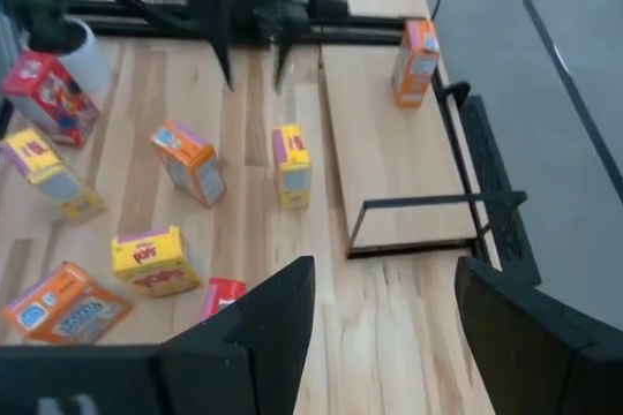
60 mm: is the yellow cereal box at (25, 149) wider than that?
No
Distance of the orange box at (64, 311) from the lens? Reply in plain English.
Around 382 mm.
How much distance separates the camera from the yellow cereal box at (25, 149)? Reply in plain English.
Approximately 438 mm.
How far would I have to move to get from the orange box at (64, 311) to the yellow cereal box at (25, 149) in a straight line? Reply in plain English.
approx 206 mm
